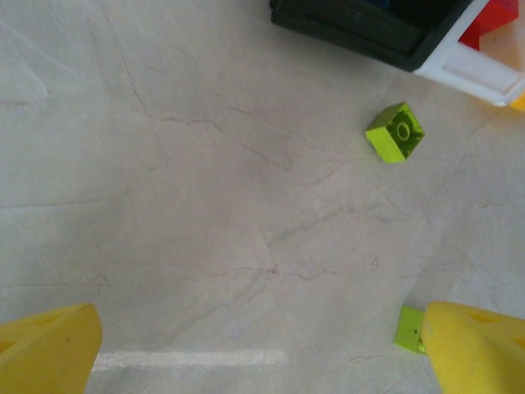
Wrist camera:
Query: What's the minimum gripper opening that fits around the lime green brick located at (394, 133)?
Result: Roughly 37 mm
Query: Report the depth value at the lime green brick located at (394, 133).
Result: Roughly 234 mm
